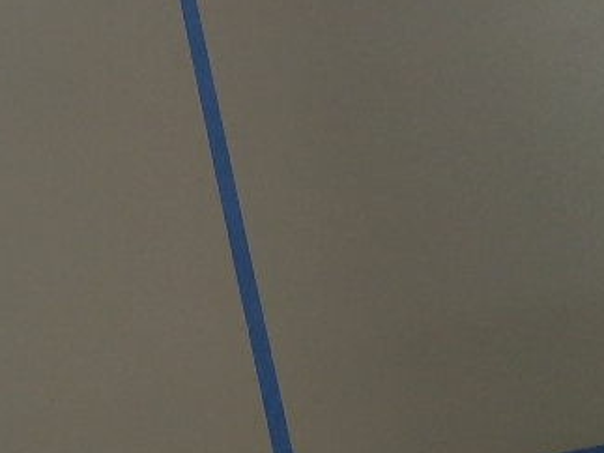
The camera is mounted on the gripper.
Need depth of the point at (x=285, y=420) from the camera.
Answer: Approx. 44.5 centimetres.
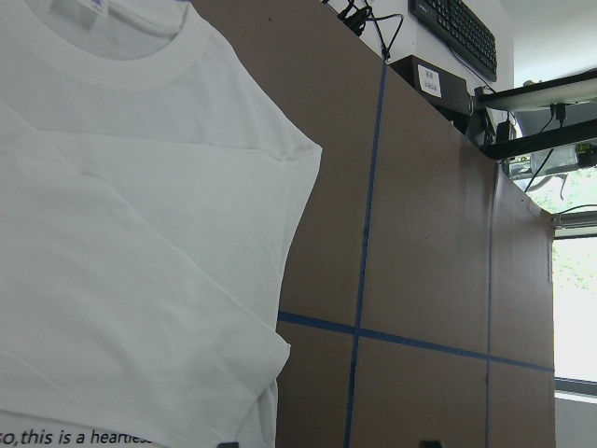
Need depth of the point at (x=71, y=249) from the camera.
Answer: Approx. 32.4 centimetres.
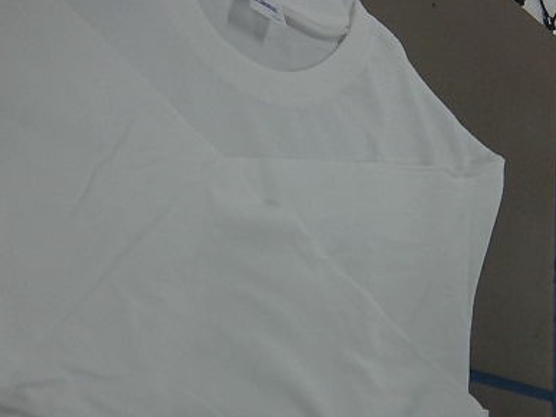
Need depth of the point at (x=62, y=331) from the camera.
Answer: Approx. 35.2 centimetres.
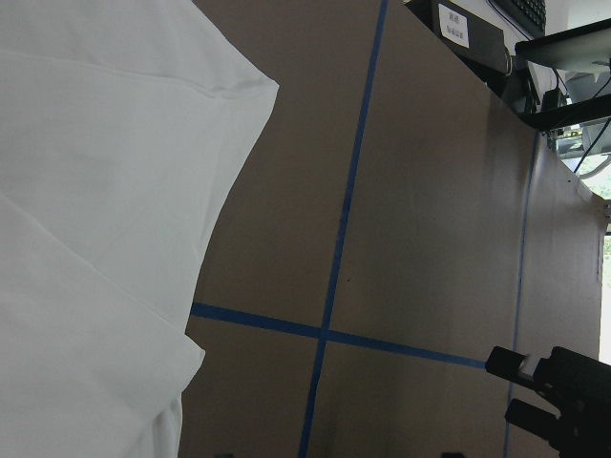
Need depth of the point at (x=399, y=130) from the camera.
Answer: Approx. 52.0 centimetres.
